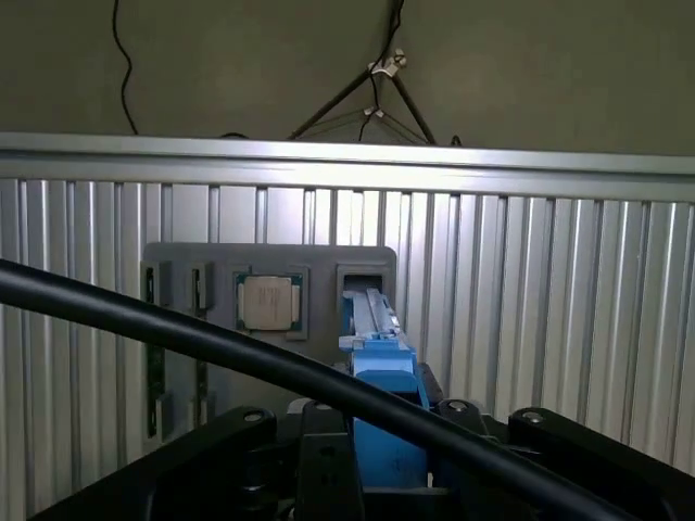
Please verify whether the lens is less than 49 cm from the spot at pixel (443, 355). Yes.
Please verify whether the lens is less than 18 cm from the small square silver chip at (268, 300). No.
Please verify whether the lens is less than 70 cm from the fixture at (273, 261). Yes.
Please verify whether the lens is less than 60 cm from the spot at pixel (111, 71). No.
